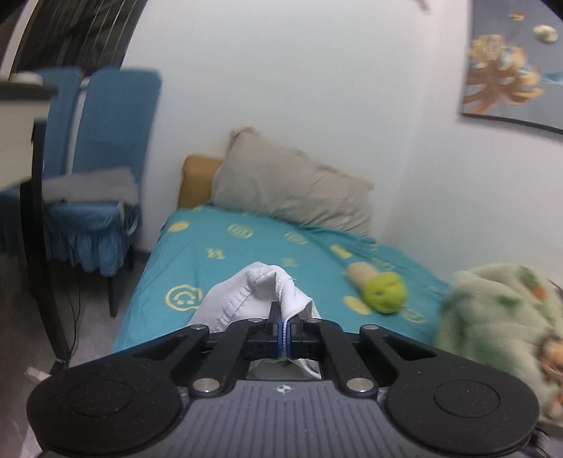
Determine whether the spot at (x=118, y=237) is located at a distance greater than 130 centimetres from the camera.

no

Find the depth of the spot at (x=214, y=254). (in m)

About 0.652 metres from the camera.

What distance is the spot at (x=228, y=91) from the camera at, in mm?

It's about 989 millimetres away.

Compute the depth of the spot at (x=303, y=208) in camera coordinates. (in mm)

1027 millimetres or so.

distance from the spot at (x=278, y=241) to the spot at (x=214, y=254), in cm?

I get 26.8 centimetres.

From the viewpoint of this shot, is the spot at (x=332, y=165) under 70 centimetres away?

no

